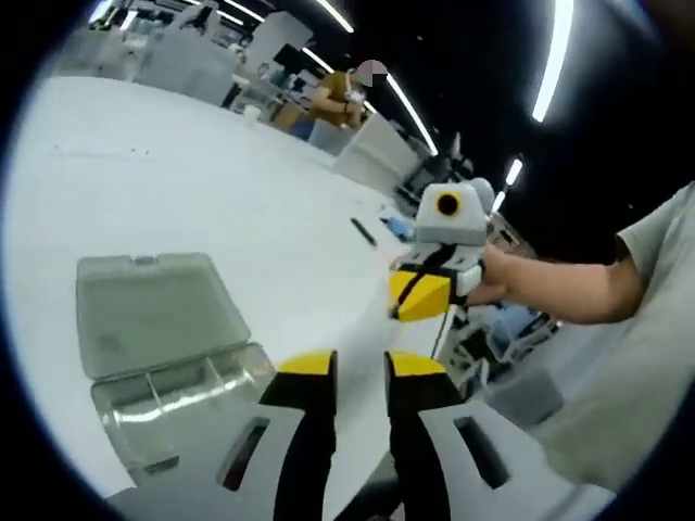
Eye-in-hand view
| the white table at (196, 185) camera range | 32.6 centimeters |
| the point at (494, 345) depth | 184.7 centimeters |
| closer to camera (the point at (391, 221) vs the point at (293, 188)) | The point at (293, 188) |
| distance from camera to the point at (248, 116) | 73.9 centimeters |
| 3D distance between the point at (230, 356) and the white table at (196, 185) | 32.1 centimeters |
